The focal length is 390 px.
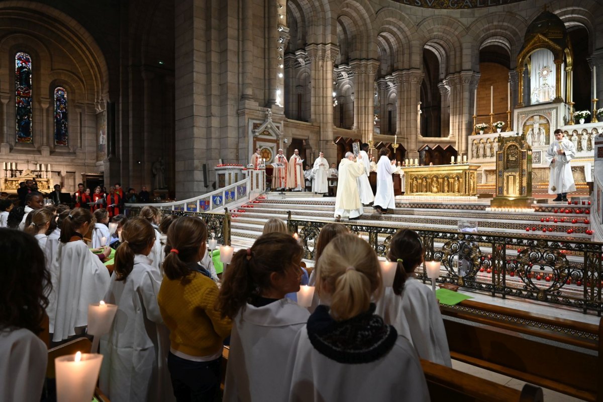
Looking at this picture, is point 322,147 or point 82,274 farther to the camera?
point 322,147

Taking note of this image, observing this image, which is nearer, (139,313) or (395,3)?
(139,313)

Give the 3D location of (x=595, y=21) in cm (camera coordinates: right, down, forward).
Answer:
(1467, -896, 1942)

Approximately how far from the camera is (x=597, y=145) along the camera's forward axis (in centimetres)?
707

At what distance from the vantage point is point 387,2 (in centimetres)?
2281

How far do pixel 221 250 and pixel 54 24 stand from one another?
88.6ft

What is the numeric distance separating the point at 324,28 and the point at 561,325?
20281 mm

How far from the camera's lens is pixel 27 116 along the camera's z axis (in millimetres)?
24094

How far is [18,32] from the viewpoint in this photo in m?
23.4

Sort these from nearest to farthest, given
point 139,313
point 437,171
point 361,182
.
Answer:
point 139,313, point 361,182, point 437,171

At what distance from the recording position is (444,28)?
23734 mm

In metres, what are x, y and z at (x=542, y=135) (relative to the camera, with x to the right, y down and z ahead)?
(10.61, -2.90, 17.12)

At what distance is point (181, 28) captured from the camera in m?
17.3

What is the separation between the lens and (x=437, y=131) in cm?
2895

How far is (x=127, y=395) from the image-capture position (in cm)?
237

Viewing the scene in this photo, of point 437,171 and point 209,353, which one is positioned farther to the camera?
point 437,171

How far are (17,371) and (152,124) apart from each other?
2352 cm

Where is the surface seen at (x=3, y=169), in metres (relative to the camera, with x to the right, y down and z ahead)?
(-16.98, -1.78, 22.17)

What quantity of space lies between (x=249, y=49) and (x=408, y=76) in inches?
437

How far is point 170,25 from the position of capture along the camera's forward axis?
22.7 m

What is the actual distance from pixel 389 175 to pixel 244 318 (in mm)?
8848

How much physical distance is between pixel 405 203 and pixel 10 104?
80.6 feet

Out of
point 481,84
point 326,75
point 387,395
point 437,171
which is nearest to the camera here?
point 387,395
